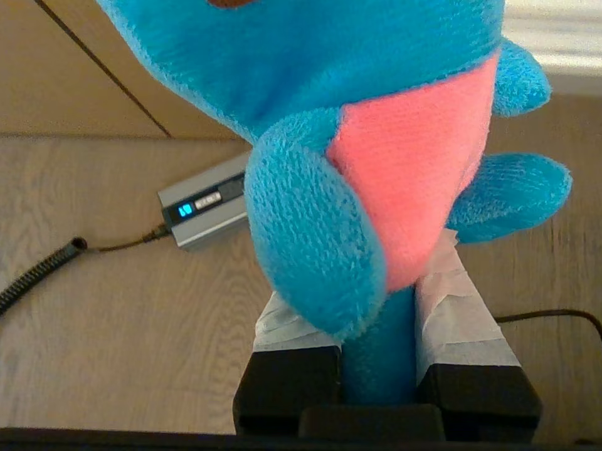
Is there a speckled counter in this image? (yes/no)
No

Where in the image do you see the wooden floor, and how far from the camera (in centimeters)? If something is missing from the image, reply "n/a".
(x=84, y=313), 67.7 centimeters

